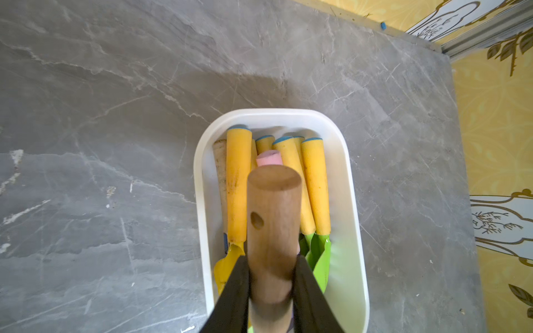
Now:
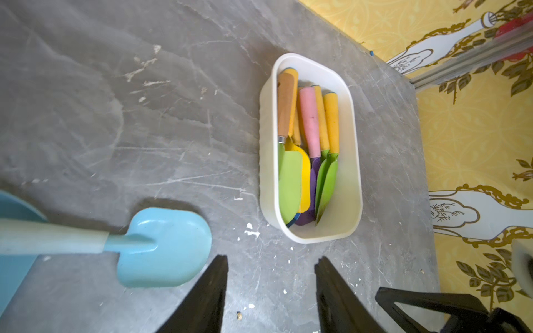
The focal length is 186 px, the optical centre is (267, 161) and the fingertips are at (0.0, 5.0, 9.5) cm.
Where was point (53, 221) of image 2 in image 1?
out of view
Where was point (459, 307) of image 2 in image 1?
out of view
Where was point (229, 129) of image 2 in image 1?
[161, 234]
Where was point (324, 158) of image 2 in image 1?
[307, 249]
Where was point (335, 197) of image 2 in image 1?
[331, 288]
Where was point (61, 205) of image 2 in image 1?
out of view
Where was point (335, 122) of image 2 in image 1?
[321, 188]
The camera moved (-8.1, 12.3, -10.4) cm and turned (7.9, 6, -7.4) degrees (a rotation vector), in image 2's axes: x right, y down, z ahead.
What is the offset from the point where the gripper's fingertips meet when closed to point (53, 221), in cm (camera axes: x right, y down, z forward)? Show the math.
In image 1: out of view, so can't triangulate
Depth ≈ 16.9 cm
Right of the camera ≈ -19.5 cm
Down from the camera ≈ 5.1 cm
From the fingertips = (right, down, depth) - fingertips = (-19.5, 5.1, 16.9) - (0.0, 5.0, 9.5) = (-19.5, 0.1, 7.4) cm
Between the fingers? no
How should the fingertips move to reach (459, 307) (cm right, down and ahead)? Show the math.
In image 1: out of view, so can't triangulate
Depth ≈ 15.6 cm
Right of the camera ≈ 16.2 cm
Down from the camera ≈ 11.5 cm
From the fingertips = (right, down, depth) - fingertips = (16.2, 11.5, 15.6) - (0.0, 5.0, 9.5) = (16.2, 6.5, 6.1) cm
Between the fingers? no
